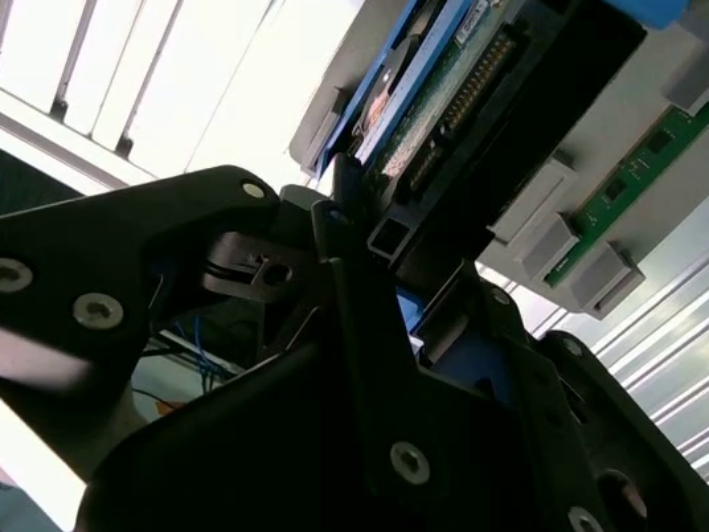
(1) Estimate the distance between the camera and the disk at <449, 82>.
Solution: 114 millimeters or so.
(2) Estimate the distance between the camera and the surface at <11, 179>.
Solution: 1191 millimeters or so.
(3) Estimate the distance between the camera and the surface at <605, 526>.
Solution: 72 millimeters or so.
(4) Estimate the distance between the camera and the surface at <707, 433>.
Solution: 379 millimeters or so.
